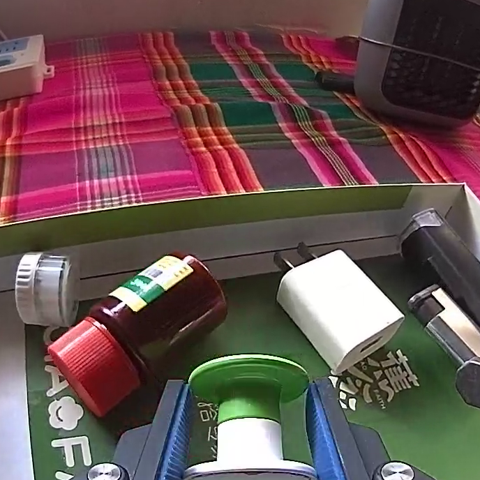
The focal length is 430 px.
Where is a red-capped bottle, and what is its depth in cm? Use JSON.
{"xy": [162, 308], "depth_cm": 13.1}
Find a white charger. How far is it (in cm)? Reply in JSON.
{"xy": [345, 315], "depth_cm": 15.2}
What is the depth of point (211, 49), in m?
0.35
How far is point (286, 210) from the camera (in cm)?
17.5
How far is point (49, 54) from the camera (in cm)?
31.7
